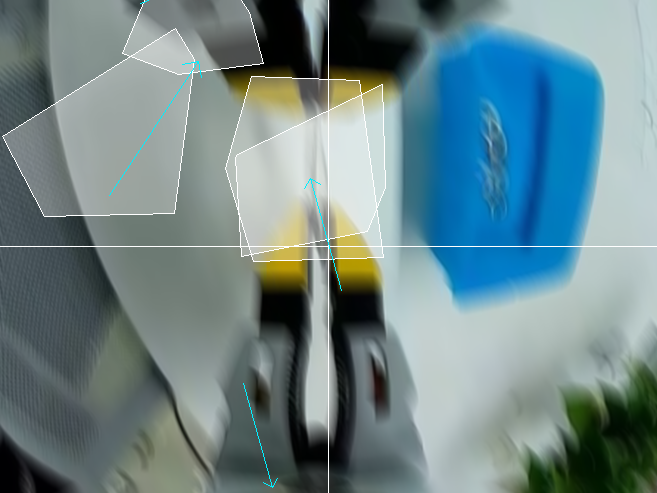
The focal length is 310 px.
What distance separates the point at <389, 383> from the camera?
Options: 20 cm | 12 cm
12 cm

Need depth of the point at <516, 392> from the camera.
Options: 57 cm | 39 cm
39 cm

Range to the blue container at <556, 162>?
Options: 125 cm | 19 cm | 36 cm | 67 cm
19 cm

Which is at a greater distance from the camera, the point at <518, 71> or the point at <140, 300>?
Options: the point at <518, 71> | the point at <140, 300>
the point at <140, 300>

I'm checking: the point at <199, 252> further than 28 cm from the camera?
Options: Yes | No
No

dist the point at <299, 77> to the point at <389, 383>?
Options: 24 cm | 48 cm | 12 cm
12 cm

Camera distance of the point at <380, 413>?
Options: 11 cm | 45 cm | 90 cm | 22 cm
11 cm

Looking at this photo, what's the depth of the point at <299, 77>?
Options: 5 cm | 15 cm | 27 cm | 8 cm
8 cm

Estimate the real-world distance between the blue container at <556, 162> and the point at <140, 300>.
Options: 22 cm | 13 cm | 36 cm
36 cm

